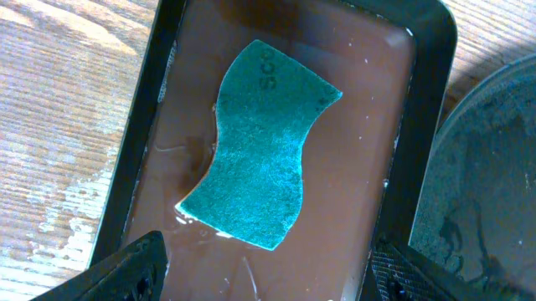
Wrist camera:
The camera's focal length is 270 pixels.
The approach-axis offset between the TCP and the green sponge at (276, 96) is 9.4 centimeters.
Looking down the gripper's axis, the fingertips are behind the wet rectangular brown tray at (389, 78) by 14.1 centimeters.
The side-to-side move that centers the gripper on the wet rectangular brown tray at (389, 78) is 9.2 centimeters right.
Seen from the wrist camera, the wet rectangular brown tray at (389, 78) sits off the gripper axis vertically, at 3.1 centimeters up.
